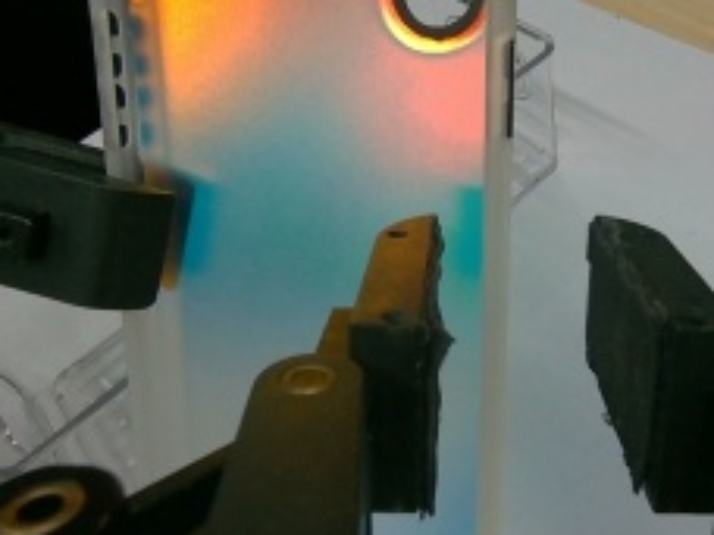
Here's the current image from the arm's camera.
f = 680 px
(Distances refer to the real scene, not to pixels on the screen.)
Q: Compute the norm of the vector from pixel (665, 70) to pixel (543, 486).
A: 23.0 cm
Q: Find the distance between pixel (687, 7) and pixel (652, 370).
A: 39.7 cm
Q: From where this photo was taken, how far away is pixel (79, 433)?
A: 31.7 cm
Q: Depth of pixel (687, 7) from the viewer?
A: 38.8 cm
